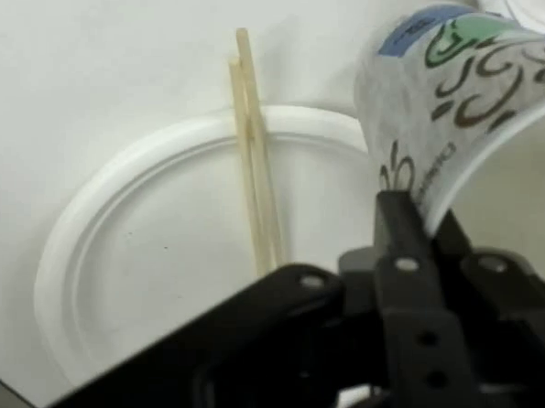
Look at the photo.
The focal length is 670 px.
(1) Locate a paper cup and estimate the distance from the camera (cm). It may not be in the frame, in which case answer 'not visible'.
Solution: (x=500, y=79), 15.4 centimeters
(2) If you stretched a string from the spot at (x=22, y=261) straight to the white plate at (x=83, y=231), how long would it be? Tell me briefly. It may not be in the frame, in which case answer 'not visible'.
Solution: Straight-line distance, the spot at (x=22, y=261) to the white plate at (x=83, y=231): 4.5 centimeters.
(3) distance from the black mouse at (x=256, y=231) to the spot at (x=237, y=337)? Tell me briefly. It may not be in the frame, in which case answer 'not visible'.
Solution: not visible
